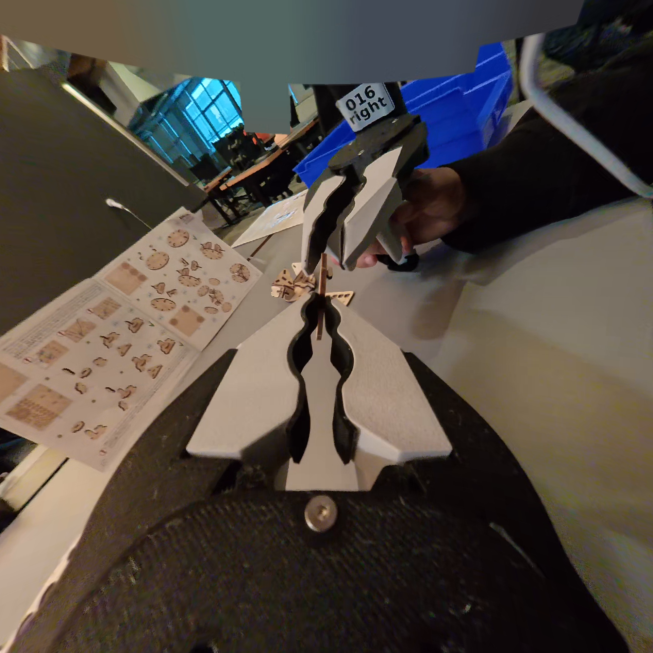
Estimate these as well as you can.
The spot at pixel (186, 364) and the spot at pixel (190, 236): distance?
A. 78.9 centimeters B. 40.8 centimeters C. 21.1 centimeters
C. 21.1 centimeters
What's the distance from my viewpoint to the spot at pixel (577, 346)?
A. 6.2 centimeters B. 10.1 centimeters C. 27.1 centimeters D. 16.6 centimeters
D. 16.6 centimeters
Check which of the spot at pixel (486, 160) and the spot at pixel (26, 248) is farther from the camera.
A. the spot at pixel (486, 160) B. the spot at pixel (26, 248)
B. the spot at pixel (26, 248)
